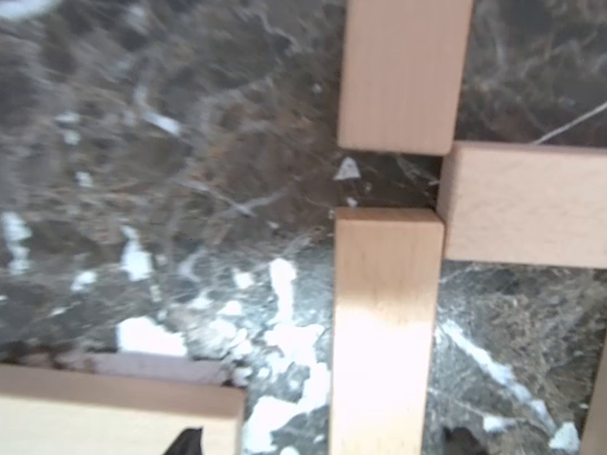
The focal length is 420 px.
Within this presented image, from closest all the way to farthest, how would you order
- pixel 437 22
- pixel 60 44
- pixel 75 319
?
pixel 437 22
pixel 60 44
pixel 75 319

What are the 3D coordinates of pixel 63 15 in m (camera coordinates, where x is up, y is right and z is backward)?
(0.053, -0.064, -0.113)

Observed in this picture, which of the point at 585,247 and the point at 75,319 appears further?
the point at 75,319

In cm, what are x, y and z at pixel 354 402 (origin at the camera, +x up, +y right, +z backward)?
(-5.0, 1.6, -12.9)

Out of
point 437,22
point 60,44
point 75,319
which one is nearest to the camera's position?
point 437,22

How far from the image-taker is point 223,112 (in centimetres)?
11.9

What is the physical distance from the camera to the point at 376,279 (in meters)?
0.117

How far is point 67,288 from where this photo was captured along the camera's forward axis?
0.137m

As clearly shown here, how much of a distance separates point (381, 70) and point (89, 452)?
140 mm

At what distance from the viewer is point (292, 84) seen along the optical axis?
11.5cm

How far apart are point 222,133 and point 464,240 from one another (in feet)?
0.242

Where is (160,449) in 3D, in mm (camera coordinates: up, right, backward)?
(-65, -45, -136)

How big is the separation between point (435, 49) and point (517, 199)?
4.3 cm

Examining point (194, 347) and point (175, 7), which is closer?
point (175, 7)

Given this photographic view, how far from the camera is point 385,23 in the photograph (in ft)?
0.315

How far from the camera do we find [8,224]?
0.132 m

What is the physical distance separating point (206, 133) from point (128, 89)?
24mm

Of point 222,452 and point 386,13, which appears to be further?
point 222,452

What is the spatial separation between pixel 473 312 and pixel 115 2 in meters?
0.136

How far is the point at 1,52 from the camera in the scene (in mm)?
117

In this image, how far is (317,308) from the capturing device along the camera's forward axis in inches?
5.36

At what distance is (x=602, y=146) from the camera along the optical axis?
11.6cm

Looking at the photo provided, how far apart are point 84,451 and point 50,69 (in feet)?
0.358
